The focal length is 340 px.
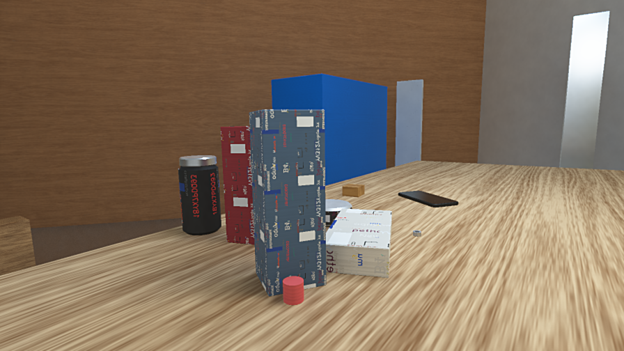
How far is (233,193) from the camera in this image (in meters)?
0.532

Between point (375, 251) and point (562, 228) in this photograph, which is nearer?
point (375, 251)

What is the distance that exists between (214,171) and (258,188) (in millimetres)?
228

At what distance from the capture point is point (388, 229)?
0.481 metres

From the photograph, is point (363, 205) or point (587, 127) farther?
point (587, 127)

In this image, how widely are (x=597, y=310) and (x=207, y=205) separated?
52.8 cm

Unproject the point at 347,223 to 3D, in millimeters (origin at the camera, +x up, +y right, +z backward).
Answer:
(-72, 53, -515)

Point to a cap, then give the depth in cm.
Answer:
[293, 290], 35.2 cm

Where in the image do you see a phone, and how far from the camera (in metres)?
[428,198], 0.806 metres

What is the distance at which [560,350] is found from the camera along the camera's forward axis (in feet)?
0.912

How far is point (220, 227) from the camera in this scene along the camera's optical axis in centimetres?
61.1

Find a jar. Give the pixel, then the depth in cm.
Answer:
(199, 194), 57.2 cm

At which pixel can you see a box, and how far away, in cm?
(288, 196), 36.5 cm

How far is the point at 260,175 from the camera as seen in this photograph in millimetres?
368

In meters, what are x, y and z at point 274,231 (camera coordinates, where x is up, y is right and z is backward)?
(-0.060, -0.041, -0.364)

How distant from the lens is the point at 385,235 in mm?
457

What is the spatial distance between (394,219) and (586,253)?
0.960ft

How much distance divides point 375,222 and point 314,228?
164 mm

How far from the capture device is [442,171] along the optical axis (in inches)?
51.59

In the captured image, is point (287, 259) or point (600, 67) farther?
point (600, 67)

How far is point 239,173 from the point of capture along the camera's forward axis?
0.525m
